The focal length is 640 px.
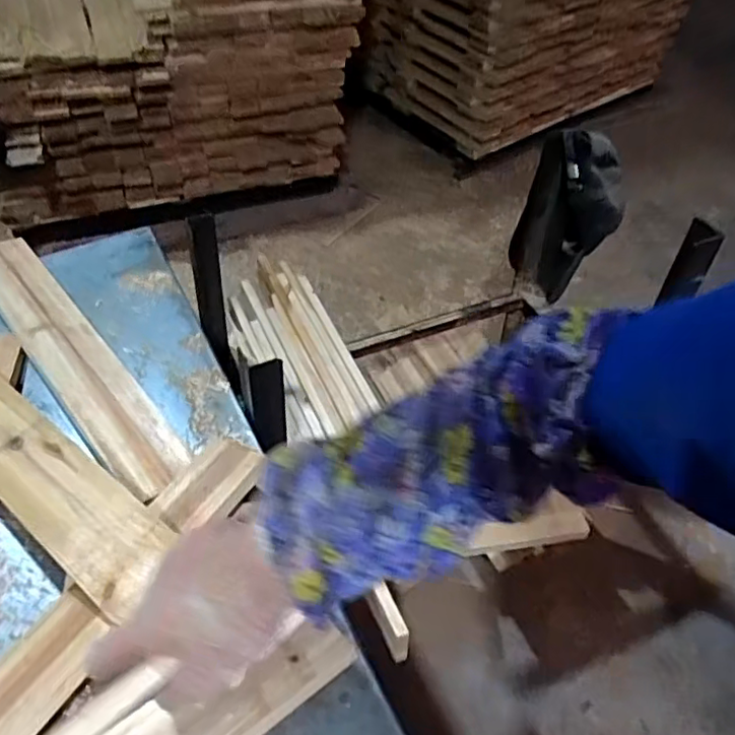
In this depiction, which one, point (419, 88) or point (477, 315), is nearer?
point (477, 315)

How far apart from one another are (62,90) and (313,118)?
29.82 inches

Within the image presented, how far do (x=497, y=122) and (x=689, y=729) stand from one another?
68.07 inches

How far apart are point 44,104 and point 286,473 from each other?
1.548m

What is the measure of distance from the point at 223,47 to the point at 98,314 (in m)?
1.188

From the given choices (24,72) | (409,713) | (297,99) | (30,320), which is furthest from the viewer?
(297,99)

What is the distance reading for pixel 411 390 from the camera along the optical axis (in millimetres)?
1399

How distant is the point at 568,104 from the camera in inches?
87.12

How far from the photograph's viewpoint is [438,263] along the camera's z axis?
205.4cm

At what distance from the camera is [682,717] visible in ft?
3.896

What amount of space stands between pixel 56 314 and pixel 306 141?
1.398 metres

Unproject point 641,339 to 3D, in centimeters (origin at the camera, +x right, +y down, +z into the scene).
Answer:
(13.7, -1.4, 32.6)

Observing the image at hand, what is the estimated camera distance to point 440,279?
2018 millimetres

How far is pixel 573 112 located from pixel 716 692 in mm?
1825

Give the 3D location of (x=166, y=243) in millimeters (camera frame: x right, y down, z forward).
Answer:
(-644, -399, 2002)

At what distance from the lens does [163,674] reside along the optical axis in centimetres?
39.0

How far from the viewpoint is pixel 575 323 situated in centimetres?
37.0

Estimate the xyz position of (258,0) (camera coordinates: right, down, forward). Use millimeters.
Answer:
(-293, -988, 1669)

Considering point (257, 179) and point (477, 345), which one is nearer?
point (477, 345)

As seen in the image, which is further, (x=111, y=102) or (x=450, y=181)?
(x=450, y=181)

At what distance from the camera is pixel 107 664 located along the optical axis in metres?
0.415

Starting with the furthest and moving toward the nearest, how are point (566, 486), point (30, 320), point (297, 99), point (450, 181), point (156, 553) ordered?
point (450, 181) → point (297, 99) → point (30, 320) → point (156, 553) → point (566, 486)

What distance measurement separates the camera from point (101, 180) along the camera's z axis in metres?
1.767
